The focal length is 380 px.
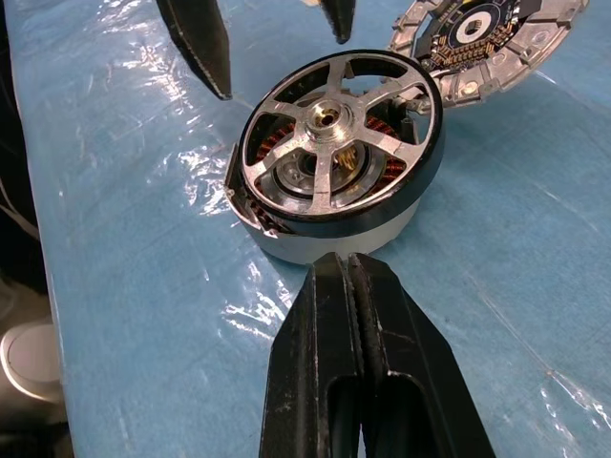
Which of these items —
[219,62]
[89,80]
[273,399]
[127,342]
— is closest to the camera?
[273,399]

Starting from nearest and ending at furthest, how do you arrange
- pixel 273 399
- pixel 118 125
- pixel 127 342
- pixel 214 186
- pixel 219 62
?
1. pixel 273 399
2. pixel 219 62
3. pixel 127 342
4. pixel 214 186
5. pixel 118 125

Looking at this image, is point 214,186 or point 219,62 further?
point 214,186

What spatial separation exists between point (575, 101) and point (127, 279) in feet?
0.861

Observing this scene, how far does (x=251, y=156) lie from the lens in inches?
6.23

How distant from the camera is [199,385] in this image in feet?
0.564

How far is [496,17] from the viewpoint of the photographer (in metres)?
0.167

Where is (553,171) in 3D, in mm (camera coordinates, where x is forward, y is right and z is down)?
(182, 120, -30)

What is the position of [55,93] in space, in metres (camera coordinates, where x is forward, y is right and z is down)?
(0.362, -0.241, -0.136)

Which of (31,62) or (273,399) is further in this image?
(31,62)

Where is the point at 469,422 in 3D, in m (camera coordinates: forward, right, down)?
(0.056, 0.024, 0.028)

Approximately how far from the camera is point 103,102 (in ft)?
1.080

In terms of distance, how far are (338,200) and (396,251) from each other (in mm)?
57

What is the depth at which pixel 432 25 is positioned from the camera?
191mm

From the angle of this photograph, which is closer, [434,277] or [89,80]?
[434,277]

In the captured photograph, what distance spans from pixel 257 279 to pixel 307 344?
0.127 m

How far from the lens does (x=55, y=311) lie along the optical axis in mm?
215

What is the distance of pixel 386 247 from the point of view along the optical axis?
0.179m

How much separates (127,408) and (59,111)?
0.955 feet

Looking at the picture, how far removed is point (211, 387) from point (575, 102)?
0.766 feet

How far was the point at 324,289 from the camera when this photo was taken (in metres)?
0.075

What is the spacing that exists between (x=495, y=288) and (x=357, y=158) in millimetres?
82

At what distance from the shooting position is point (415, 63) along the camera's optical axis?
0.476ft
